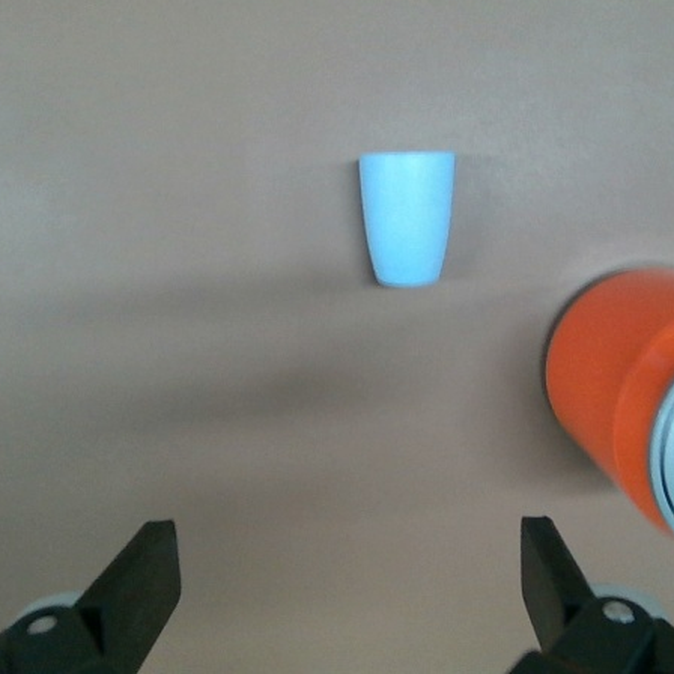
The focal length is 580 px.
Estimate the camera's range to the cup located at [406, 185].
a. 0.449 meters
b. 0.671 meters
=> a. 0.449 meters
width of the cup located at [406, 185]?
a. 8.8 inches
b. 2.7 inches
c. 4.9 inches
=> b. 2.7 inches
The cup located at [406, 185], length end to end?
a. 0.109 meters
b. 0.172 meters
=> a. 0.109 meters
